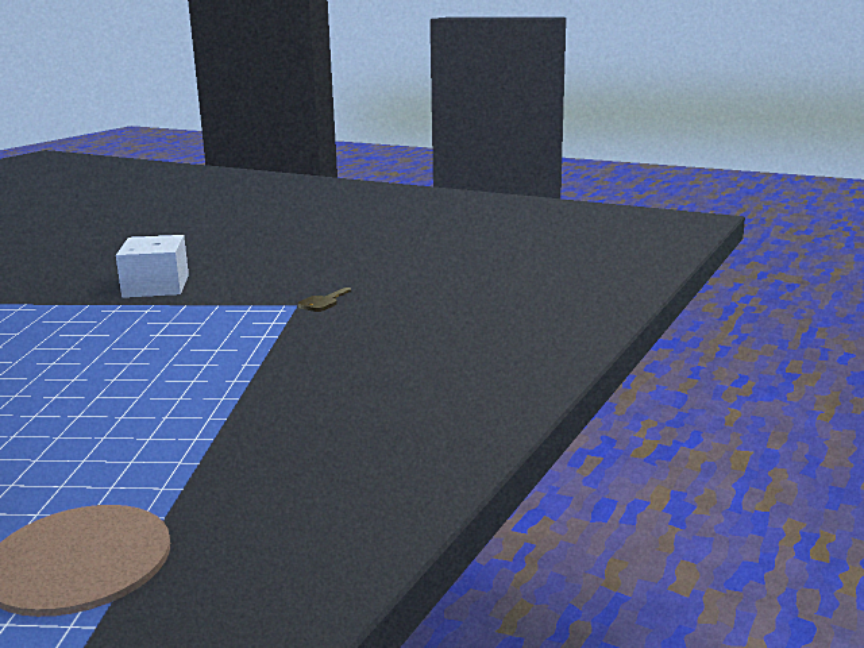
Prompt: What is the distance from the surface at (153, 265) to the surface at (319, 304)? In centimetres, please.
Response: 16.1

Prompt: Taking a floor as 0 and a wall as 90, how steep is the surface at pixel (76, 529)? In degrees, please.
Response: 0

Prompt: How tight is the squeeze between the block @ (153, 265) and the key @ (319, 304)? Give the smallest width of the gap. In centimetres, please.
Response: 11.9

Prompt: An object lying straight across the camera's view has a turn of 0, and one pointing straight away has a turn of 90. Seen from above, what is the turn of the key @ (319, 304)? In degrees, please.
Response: 56

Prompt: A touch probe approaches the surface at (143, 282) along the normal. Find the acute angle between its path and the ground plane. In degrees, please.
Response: 0

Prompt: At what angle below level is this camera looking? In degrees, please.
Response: 21

